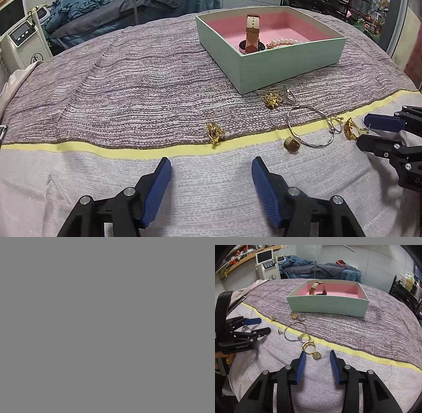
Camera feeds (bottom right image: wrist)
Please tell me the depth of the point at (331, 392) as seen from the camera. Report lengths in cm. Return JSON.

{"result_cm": 8.0}

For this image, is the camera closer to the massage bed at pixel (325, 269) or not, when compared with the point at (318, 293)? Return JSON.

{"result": false}

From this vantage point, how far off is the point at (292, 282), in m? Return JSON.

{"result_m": 0.397}

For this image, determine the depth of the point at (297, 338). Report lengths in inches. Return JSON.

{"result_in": 6.0}

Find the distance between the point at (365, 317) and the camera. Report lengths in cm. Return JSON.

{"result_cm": 17.3}

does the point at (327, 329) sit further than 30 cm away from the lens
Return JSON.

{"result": false}

